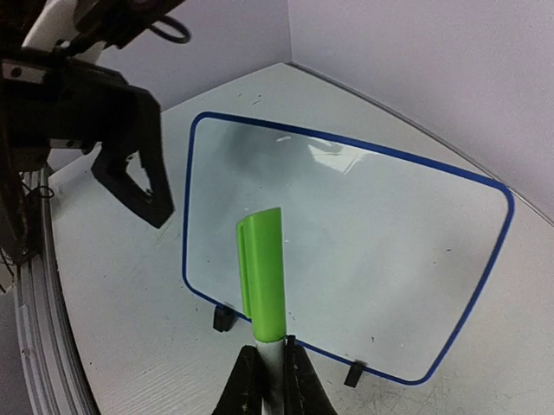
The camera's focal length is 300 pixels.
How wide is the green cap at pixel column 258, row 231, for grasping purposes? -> 13 millimetres
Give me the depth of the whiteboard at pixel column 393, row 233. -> 220 millimetres
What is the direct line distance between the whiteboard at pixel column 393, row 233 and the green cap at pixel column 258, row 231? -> 168 millimetres
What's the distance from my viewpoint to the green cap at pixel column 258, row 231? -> 85 millimetres
